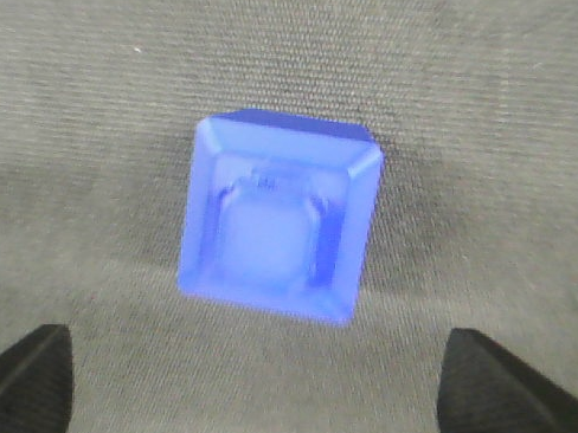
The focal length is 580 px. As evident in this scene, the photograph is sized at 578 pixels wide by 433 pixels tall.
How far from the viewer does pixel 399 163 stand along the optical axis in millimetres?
214

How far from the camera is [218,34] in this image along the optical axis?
0.21m

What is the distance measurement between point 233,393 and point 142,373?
3.9 cm

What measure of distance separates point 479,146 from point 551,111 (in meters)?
0.03

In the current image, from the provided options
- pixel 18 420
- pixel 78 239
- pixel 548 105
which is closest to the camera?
pixel 18 420

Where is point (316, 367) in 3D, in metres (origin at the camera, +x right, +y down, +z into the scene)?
(0.011, 0.060, 0.231)

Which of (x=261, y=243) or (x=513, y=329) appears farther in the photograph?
(x=513, y=329)

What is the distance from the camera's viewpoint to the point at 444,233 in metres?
0.22

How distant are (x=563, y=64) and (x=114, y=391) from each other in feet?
0.69

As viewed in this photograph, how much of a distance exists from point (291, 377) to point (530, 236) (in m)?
0.10

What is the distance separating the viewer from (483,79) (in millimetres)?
206

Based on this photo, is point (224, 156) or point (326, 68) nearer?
point (224, 156)

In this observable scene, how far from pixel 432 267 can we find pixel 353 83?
0.241 ft

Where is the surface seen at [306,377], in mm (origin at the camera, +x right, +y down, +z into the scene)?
(7, 64, 233)

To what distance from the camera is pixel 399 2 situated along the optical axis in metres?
0.20

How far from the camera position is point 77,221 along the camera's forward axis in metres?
0.23

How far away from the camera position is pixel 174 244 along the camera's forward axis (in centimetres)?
22.8

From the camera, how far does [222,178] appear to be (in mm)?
139

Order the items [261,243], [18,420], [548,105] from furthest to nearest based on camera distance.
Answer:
[548,105], [261,243], [18,420]

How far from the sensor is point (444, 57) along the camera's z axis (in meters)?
0.21

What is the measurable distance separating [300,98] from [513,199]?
0.274ft

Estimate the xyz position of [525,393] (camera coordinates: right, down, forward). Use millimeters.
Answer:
(34, 26, 88)

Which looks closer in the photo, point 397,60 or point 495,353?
point 495,353
